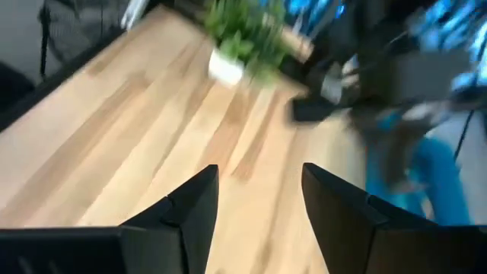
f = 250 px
Prompt: For alignment with the white plant pot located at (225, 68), what lateral step should the arm take?
A) right 4.2cm
B) left 4.2cm
Response: B

Prompt: in gripper frame, up/down to the white plant pot?
Response: up 1.2cm

Prompt: How far forward until the jaws are level with the white plant pot?
A) 25.6cm
B) 36.5cm
Response: B

